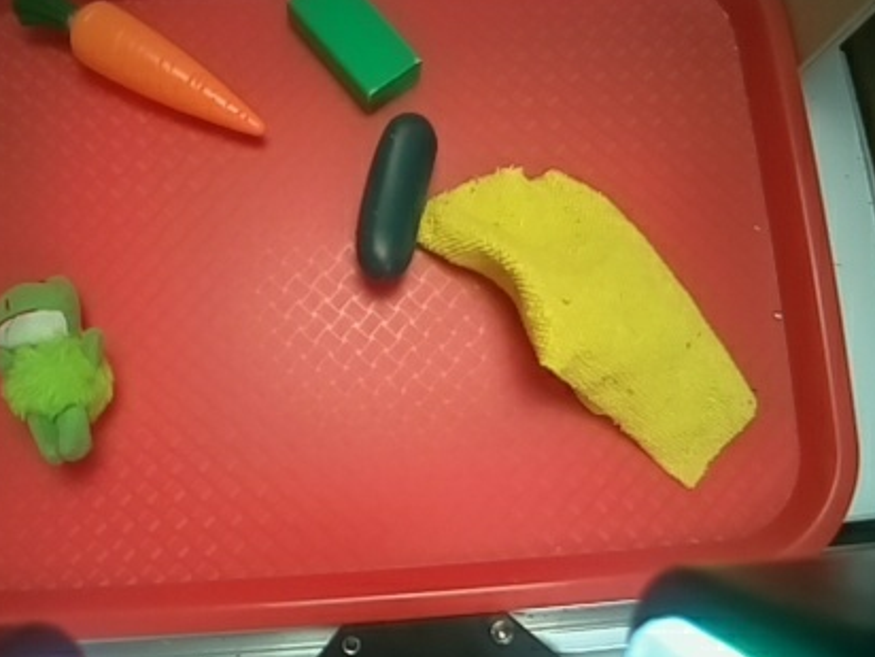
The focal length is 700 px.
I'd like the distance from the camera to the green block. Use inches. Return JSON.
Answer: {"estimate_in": 11.5}
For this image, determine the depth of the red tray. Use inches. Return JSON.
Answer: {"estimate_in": 10.8}
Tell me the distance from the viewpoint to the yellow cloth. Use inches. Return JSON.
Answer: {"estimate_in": 10.4}
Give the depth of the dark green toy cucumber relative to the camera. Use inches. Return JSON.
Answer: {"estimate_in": 10.8}
